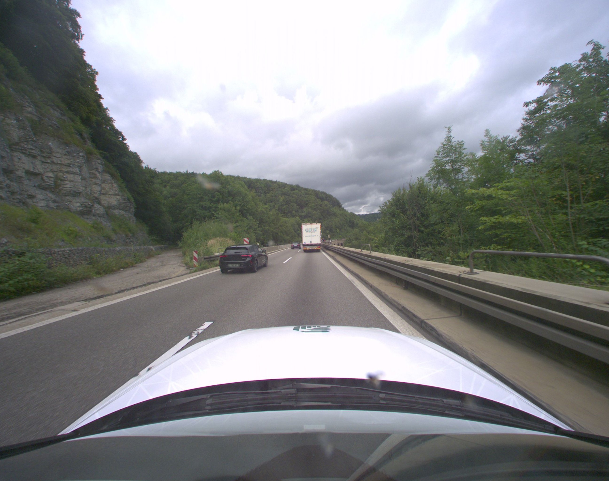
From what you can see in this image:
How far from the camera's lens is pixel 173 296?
22.8 ft

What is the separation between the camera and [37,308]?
20.4ft

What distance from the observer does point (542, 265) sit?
7.50 metres

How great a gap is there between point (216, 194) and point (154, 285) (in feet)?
150

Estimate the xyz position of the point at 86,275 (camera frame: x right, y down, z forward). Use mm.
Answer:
(-9791, 1598, 10055)

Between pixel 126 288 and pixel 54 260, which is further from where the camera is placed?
pixel 54 260

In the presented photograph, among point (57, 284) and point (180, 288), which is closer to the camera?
point (180, 288)

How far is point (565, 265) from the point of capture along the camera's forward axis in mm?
6814

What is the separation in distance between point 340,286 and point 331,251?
22.3 metres

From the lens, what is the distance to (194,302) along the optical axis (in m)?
6.18

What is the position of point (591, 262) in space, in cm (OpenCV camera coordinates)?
(874, 70, 705)

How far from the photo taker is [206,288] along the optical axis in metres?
8.12

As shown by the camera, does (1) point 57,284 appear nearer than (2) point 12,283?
No

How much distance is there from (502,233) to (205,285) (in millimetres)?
14071

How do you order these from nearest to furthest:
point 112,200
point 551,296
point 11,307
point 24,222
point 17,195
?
point 551,296
point 11,307
point 24,222
point 17,195
point 112,200

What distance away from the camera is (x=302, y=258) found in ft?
69.8

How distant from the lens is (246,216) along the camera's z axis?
57156 mm

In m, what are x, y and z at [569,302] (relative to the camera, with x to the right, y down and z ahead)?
(2.58, 0.62, 2.25)

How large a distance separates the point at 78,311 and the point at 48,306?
177cm

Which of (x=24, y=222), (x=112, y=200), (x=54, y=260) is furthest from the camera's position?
(x=112, y=200)

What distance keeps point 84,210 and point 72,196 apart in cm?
206

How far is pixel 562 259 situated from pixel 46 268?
60.1 feet

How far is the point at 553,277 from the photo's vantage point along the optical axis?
23.8 feet
